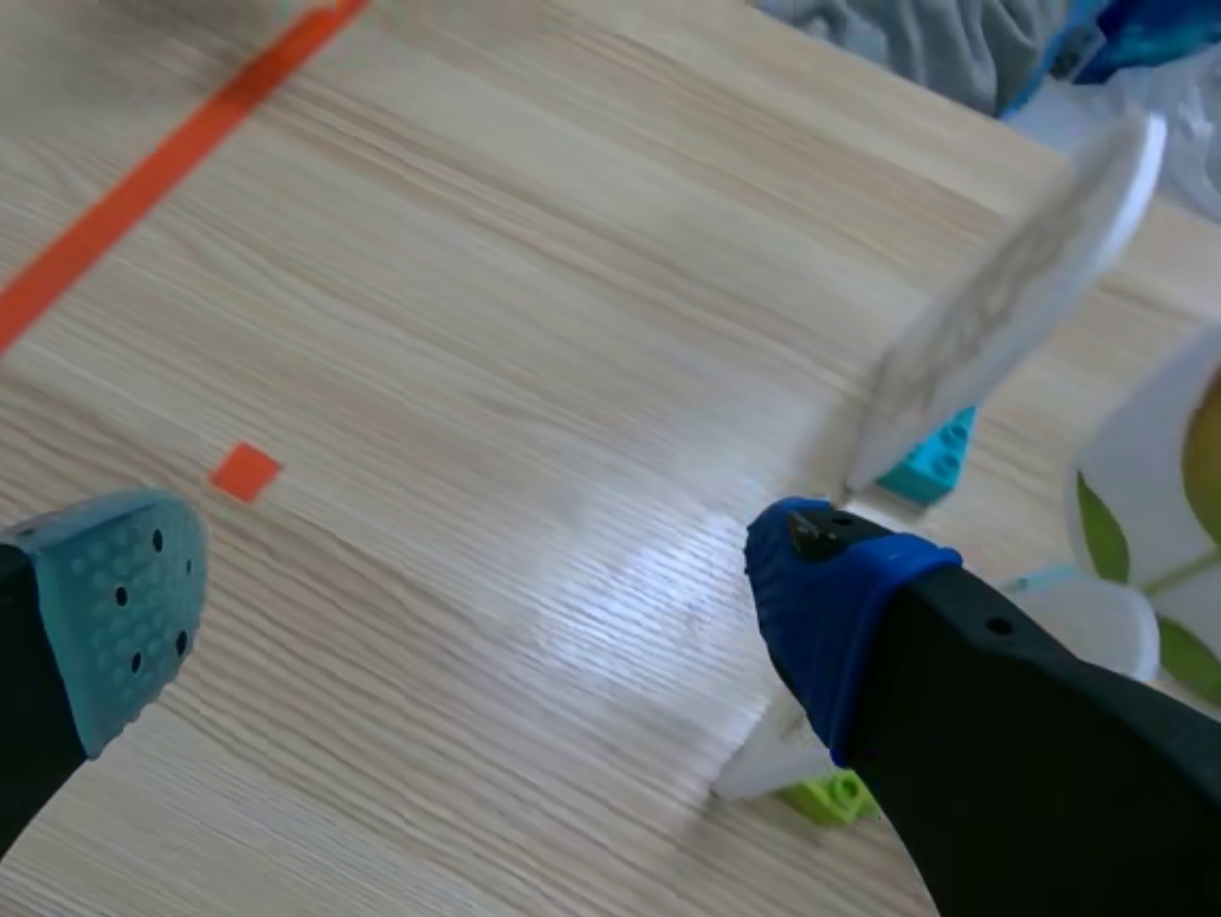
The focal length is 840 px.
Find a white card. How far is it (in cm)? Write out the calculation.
Position in the image: (1047, 256)
Opposite edges: (847, 470), (1165, 136)
Size in the image = √((1165 - 847)² + (470 - 136)²) = 461 px
Real size ≈ 15.6 cm
Distance = focal length × real size / size in the image = 840 × 15.6 / 461 = 28.4 cm
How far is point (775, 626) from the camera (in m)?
0.119
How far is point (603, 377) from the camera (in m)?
0.354
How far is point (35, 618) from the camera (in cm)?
9.0
